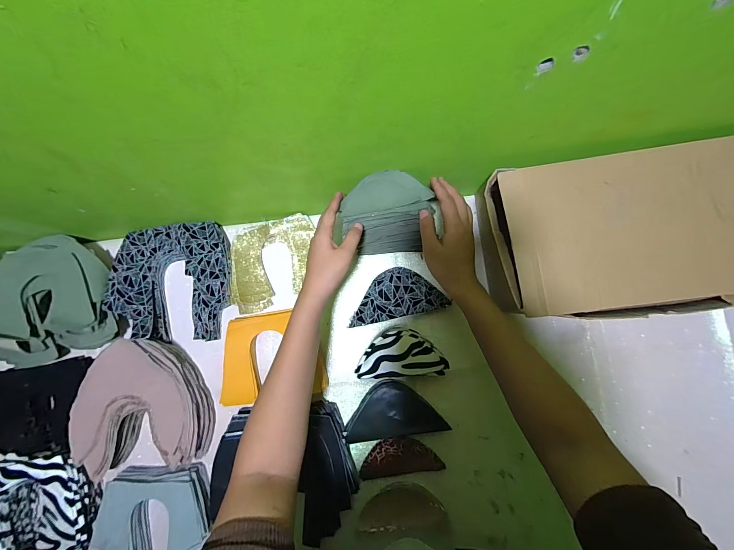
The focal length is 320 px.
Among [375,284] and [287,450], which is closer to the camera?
[287,450]

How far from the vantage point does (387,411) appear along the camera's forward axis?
0.45 metres

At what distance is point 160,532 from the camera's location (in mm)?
484

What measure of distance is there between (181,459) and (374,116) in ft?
1.69

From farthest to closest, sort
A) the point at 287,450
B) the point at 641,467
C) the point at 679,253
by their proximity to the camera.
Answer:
the point at 641,467, the point at 679,253, the point at 287,450

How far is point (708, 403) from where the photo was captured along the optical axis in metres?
0.45

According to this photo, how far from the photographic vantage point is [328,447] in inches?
17.73

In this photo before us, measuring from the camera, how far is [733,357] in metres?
0.45

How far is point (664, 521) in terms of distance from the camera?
24.6cm

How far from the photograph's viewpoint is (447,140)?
375mm

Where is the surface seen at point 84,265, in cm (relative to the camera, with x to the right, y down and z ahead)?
(-43.7, -1.5, 49.0)

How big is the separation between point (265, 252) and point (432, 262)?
0.29 m

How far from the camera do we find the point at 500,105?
0.32m

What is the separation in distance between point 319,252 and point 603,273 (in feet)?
1.14

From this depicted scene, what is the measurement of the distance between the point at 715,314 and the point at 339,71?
0.60m

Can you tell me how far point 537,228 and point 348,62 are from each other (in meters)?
0.29

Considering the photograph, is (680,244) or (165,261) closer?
(680,244)

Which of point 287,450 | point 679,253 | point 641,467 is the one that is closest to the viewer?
point 287,450

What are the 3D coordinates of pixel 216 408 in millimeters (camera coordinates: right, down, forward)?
(-240, 213, 503)

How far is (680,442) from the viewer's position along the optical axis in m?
0.45

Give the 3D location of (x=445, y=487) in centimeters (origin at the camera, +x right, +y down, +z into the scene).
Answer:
(11.2, 30.8, 45.7)

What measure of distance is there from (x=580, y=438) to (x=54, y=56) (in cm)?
53.0

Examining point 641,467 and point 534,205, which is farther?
point 641,467
